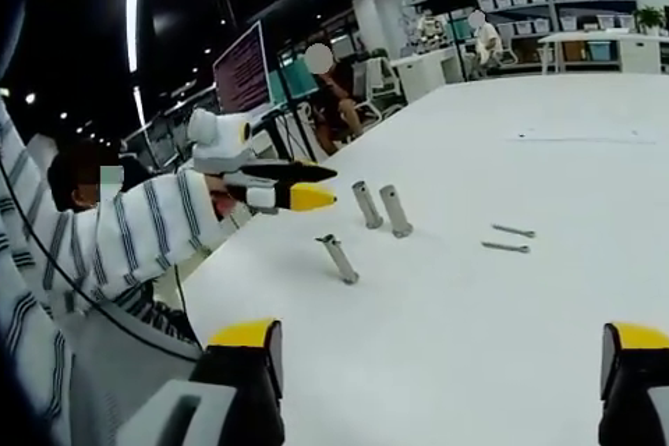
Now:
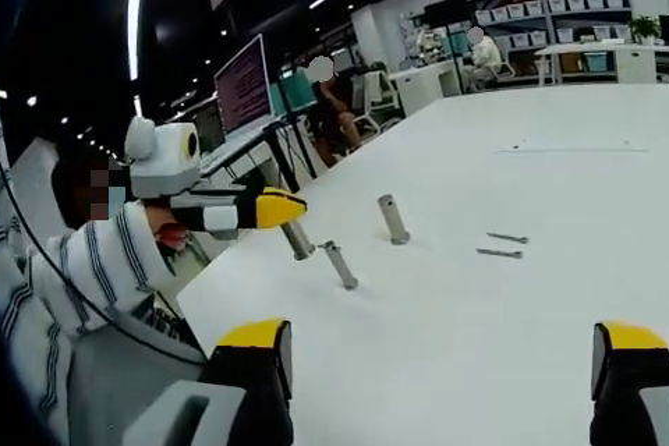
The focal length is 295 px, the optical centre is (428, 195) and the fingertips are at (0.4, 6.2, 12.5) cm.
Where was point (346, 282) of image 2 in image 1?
[346, 276]
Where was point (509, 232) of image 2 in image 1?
[515, 225]
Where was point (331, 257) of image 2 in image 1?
[330, 251]
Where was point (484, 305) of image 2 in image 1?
[489, 302]
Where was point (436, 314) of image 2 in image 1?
[440, 311]
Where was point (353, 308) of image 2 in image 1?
[353, 302]
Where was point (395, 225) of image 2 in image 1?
[397, 216]
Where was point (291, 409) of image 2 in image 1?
[281, 408]
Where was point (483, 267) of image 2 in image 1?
[488, 261]
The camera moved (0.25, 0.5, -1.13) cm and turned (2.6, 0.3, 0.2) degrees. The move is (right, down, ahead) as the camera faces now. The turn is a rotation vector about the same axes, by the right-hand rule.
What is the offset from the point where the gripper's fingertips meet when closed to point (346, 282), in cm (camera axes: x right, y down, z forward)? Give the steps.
Match in image 1: (346, 276)
Lens distortion: small
Corrected for the turn = (346, 276) rotated by (-2.6, -0.3, -0.2) degrees = (344, 291)
Shift in y = 291 - 282 = 9 px, too small to triangulate
Depth ≈ 32.0 cm
Right of the camera ≈ -9.4 cm
Down from the camera ≈ 9.9 cm
From the fingertips = (right, down, depth) - fingertips = (-9.4, 9.9, 32.0) - (0.4, 6.2, 12.5) = (-9.8, 3.7, 19.5) cm
Between the fingers? no
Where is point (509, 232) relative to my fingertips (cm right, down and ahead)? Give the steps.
Match in image 1: (515, 225)
Lens distortion: small
Corrected for the turn = (515, 225) rotated by (-2.6, -0.3, -0.2) degrees = (514, 238)
Shift in y = 238 - 232 = 6 px, too small to triangulate
Depth ≈ 34.0 cm
Right of the camera ≈ 9.7 cm
Down from the camera ≈ 4.3 cm
From the fingertips = (right, down, depth) - fingertips = (9.7, 4.3, 34.0) - (0.4, 6.2, 12.5) = (9.3, -1.9, 21.5) cm
Between the fingers? no
